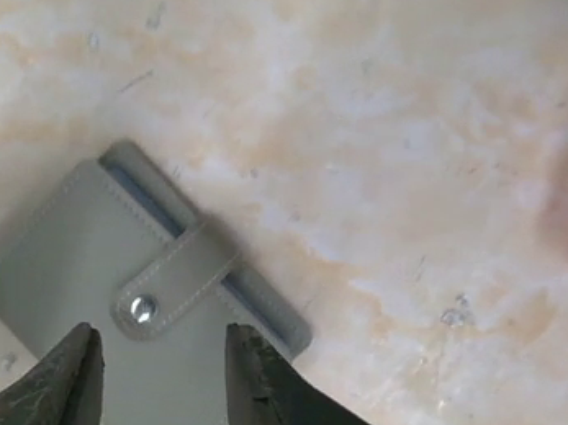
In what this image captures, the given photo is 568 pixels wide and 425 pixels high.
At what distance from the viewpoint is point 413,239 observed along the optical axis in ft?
0.874

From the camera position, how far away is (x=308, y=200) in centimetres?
26.5

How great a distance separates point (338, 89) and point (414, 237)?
2.39 inches

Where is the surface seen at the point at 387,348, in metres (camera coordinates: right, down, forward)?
(0.037, 0.051, 0.269)

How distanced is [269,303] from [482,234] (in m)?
0.081

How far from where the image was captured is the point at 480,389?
0.886 feet

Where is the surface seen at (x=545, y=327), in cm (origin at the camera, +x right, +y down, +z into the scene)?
(9.3, 4.2, 26.9)

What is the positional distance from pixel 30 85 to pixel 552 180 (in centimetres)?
19.4

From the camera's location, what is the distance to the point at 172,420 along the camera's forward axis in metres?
0.270

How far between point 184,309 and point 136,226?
0.036m

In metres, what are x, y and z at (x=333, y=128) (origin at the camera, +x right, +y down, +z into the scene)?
(0.017, -0.030, 0.264)

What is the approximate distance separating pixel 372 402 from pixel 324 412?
0.181 metres

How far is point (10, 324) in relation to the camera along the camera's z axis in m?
0.266

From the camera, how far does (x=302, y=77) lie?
262 mm

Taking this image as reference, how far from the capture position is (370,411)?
0.887ft

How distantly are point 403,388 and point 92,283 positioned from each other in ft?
0.406

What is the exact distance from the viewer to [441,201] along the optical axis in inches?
10.46

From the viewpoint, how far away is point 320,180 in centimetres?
26.5
